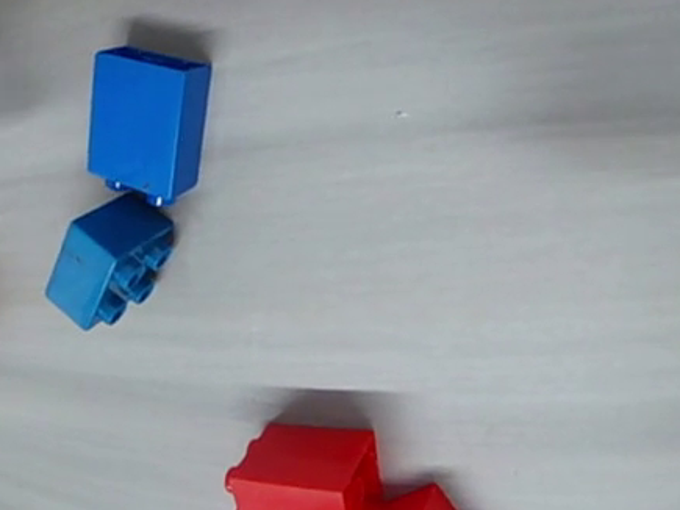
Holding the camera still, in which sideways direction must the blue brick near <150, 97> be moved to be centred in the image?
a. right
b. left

a

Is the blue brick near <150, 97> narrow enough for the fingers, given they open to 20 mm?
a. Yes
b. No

b

